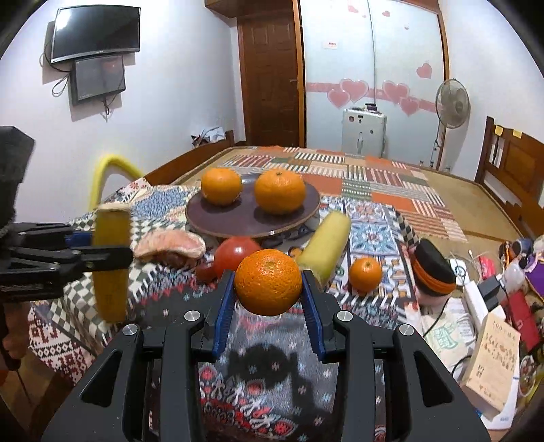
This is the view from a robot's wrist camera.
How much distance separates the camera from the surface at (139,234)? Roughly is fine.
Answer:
28 centimetres
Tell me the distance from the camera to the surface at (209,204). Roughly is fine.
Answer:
32 centimetres
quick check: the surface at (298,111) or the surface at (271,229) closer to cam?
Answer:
The surface at (271,229)
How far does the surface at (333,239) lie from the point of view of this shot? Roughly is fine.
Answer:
20 centimetres
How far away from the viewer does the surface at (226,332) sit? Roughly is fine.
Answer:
8 centimetres
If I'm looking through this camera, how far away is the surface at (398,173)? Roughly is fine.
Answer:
94 centimetres
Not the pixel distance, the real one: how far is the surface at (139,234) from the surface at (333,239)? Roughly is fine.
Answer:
28 centimetres
